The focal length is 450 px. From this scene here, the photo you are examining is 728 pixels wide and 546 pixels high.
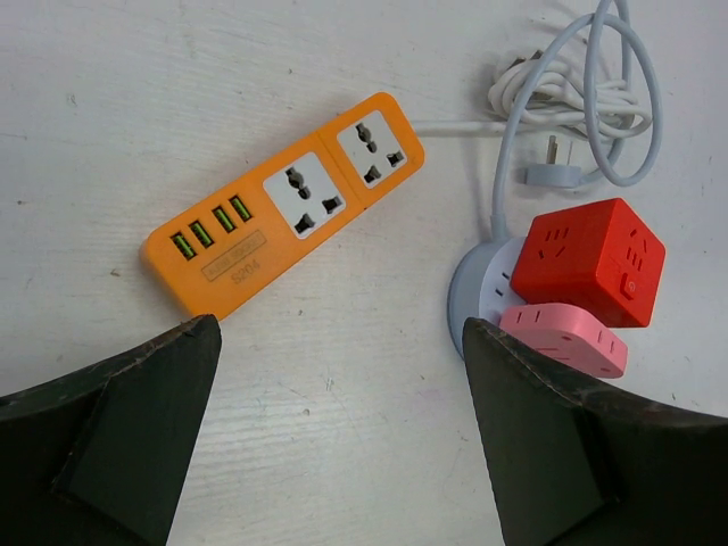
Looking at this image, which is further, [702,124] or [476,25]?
[702,124]

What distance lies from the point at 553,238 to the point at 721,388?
0.371 metres

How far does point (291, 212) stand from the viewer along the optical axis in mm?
219

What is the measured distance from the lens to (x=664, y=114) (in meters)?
0.455

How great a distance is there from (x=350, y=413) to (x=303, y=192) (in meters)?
0.130

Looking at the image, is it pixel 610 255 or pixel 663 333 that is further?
pixel 663 333

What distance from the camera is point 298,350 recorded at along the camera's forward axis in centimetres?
25.0

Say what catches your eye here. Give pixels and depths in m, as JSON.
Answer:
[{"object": "orange power strip", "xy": [284, 205], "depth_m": 0.218}]

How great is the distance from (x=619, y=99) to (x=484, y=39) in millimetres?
124

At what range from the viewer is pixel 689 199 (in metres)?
0.470

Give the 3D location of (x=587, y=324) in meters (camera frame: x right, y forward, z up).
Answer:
(0.125, 0.239, -0.026)

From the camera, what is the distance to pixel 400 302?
0.933ft

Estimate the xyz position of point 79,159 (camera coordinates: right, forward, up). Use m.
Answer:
(-0.127, 0.203, 0.054)

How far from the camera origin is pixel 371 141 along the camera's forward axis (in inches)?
9.61

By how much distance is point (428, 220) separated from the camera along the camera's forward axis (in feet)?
0.980

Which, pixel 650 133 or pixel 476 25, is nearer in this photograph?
pixel 476 25

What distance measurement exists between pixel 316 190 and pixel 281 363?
0.312ft

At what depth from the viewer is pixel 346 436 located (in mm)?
261
